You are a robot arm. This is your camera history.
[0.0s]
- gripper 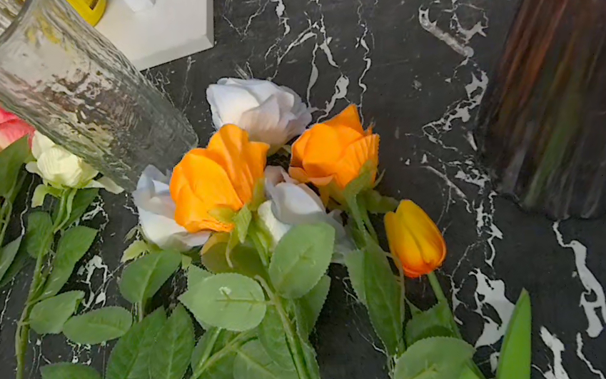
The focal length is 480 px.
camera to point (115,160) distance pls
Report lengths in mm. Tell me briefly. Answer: About 362 millimeters from the camera.
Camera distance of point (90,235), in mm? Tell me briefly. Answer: 410 millimeters, roughly.
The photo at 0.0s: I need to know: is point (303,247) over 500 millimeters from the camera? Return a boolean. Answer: false
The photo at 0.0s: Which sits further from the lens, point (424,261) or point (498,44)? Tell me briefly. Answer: The farther one is point (498,44).
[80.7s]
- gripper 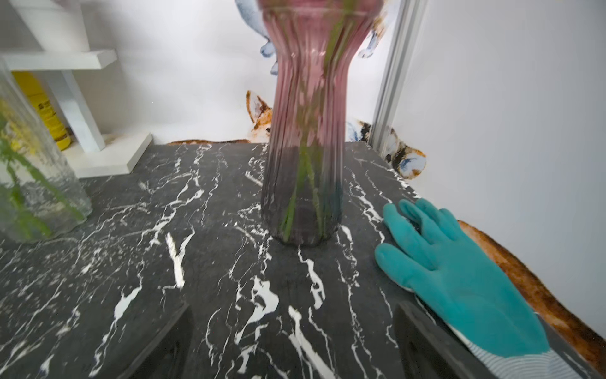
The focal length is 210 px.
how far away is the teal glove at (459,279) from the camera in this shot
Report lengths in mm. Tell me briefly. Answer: Around 209 millimeters.
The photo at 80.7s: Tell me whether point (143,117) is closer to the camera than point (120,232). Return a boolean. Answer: false
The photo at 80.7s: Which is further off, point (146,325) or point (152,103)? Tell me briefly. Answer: My answer is point (152,103).
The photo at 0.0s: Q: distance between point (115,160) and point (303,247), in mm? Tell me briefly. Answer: ~166 millimeters
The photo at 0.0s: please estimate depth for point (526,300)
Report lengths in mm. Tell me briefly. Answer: 299 millimeters or so.
